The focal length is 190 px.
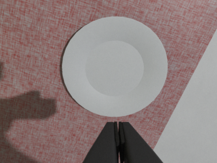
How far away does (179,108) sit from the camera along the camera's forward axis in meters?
0.44

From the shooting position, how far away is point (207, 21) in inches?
14.39

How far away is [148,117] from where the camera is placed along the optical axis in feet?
1.46

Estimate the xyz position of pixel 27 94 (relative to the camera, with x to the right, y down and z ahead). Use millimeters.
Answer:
(-178, 29, 421)

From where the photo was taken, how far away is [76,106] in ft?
1.42

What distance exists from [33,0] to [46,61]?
0.12 meters

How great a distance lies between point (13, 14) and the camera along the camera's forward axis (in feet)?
1.18

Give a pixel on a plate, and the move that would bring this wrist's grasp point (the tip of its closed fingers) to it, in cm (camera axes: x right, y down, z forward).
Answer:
(114, 66), offset (0.6, -6.6, 25.3)

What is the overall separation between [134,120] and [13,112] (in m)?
0.28

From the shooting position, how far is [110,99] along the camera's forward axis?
0.42 metres

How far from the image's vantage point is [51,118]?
44.4 cm

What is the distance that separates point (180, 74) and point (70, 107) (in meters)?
0.25

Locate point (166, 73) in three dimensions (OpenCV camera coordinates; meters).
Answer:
(0.122, -0.016, 0.405)

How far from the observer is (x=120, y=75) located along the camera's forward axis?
15.78 inches

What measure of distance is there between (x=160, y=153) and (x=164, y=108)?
0.423 feet
